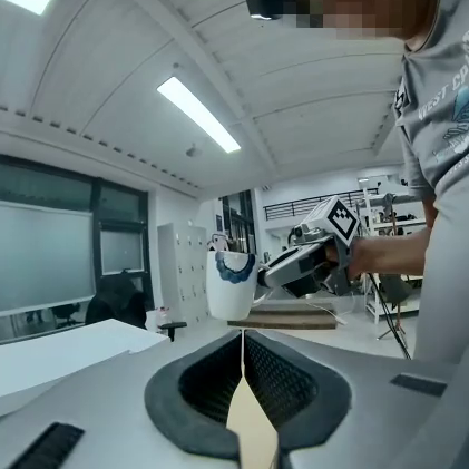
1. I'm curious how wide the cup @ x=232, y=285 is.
about 66 millimetres
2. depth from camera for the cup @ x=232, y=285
about 213 millimetres
